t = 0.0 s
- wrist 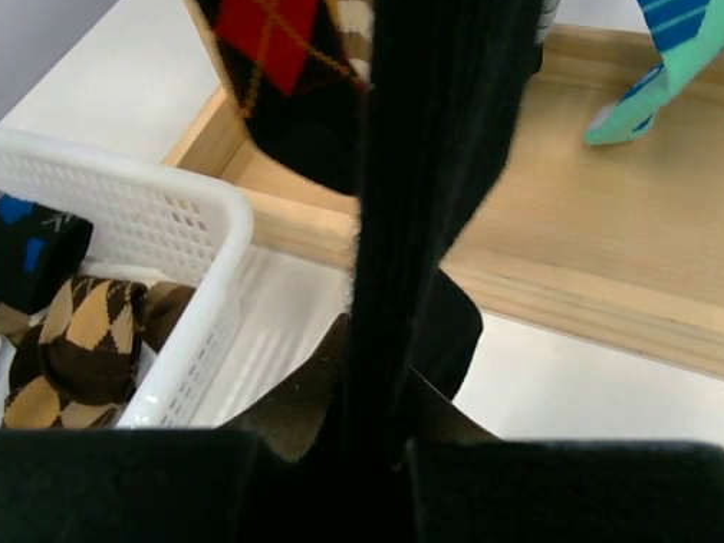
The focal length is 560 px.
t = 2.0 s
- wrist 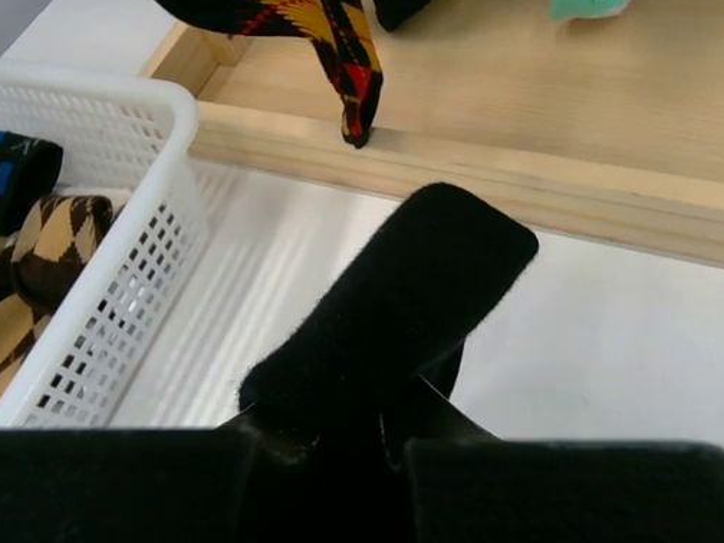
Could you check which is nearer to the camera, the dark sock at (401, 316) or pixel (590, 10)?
dark sock at (401, 316)
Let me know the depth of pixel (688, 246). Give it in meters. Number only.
0.295
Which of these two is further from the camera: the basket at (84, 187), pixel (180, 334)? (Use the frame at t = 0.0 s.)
basket at (84, 187)
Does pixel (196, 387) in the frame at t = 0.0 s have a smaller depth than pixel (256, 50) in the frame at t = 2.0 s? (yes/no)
Yes.
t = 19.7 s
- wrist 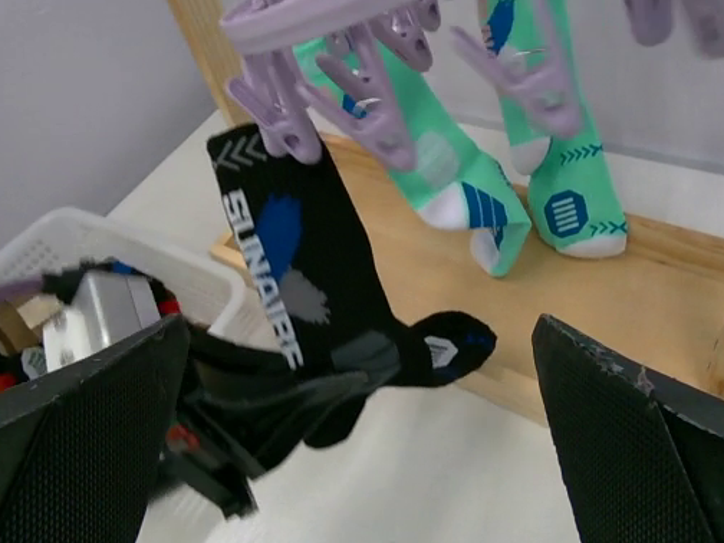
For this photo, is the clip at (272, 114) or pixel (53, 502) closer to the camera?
pixel (53, 502)
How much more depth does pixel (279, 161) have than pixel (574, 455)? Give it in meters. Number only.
0.194
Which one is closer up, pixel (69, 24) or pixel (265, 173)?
pixel (265, 173)
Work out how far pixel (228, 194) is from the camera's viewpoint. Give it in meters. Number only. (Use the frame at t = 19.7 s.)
0.309
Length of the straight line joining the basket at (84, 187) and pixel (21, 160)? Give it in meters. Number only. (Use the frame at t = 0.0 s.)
0.055
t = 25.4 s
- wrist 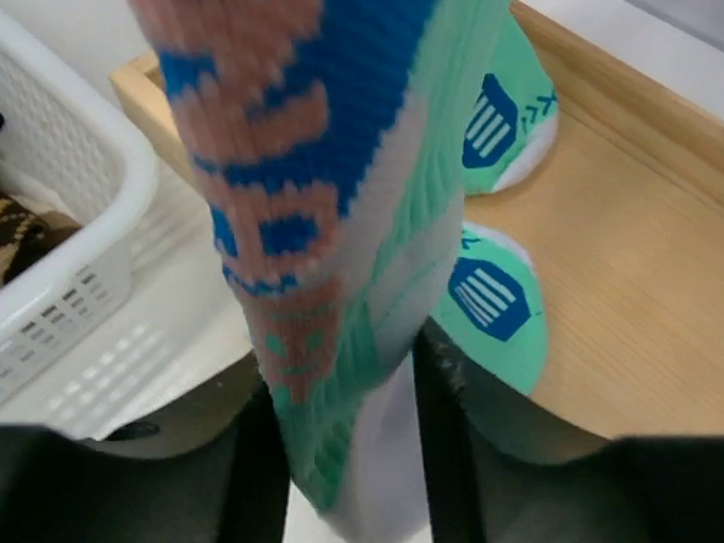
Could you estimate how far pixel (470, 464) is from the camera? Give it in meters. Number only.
0.076
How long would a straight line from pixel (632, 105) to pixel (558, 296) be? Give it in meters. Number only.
0.136
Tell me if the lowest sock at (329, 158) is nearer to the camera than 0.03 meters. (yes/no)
No.
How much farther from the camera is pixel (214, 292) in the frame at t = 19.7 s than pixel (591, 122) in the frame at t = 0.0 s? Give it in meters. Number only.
0.190
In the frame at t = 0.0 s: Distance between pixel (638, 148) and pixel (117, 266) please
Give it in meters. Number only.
0.397
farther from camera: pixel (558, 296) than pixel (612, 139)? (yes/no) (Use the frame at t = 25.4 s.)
No.
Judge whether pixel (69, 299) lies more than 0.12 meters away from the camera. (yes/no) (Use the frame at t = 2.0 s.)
Yes.
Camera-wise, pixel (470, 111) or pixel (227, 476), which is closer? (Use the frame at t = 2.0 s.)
pixel (227, 476)
